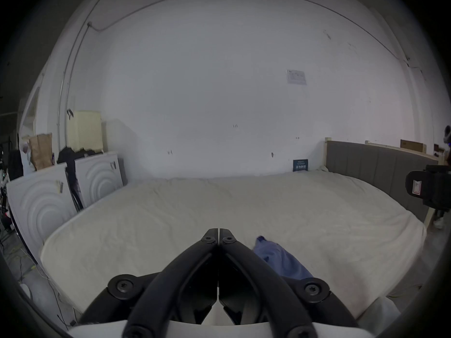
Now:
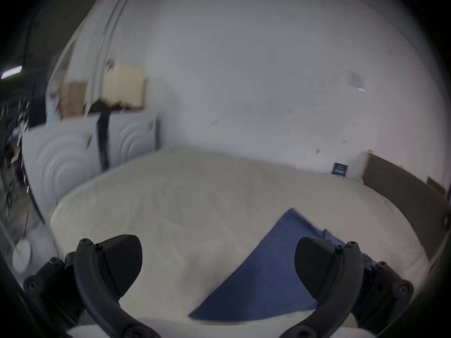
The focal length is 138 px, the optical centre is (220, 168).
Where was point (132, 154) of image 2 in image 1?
[102, 194]
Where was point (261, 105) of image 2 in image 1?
[207, 126]
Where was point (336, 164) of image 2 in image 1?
[295, 161]
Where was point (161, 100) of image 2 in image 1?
[121, 138]
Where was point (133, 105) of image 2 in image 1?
[96, 148]
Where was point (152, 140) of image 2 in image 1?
[119, 177]
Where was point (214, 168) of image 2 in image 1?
[168, 195]
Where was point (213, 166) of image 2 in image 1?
[168, 193]
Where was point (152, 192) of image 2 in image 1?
[115, 226]
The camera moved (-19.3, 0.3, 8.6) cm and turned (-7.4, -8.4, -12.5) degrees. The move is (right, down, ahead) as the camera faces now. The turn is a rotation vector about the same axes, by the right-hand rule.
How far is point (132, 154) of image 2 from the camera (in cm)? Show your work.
Same point in image 1: (102, 194)
Lens distortion: too large to triangulate
Depth by eye: about 100.3 cm
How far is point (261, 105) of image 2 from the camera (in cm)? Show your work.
Same point in image 1: (207, 126)
Lens distortion: too large to triangulate
Depth by eye: about 107.2 cm
